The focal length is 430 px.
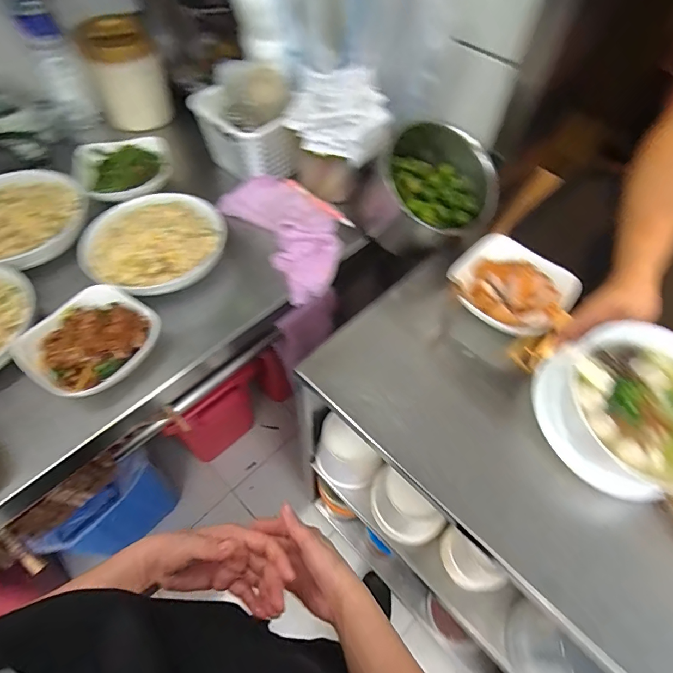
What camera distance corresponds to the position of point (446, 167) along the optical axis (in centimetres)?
73.1

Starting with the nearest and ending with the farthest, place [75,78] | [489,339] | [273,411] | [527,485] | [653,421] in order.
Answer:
1. [653,421]
2. [527,485]
3. [489,339]
4. [75,78]
5. [273,411]

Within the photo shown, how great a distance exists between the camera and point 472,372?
618mm

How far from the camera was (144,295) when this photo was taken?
618 millimetres

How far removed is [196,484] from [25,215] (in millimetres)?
889

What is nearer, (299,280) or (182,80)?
(299,280)

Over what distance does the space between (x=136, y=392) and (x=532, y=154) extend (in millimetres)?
808

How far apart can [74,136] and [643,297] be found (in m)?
1.011

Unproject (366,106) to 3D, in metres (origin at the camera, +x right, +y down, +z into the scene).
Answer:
(0.044, -0.341, 0.644)

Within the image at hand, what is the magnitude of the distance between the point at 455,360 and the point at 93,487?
55.1cm

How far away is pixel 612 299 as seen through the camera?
545 mm

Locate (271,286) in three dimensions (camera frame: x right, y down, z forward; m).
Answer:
(-0.113, -0.087, 0.759)

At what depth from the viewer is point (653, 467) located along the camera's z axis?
0.445 metres

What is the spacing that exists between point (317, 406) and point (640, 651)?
52.3 cm

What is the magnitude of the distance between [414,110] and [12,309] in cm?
64.1

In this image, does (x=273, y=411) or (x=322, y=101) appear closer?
(x=322, y=101)

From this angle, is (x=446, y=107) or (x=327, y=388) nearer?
(x=327, y=388)

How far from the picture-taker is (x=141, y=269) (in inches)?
24.37

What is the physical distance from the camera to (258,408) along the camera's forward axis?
138.8 centimetres

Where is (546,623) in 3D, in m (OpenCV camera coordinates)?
(0.315, 0.430, 0.648)

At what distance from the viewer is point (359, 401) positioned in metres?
0.568

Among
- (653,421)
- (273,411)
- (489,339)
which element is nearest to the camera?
(653,421)

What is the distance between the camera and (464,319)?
0.636 metres
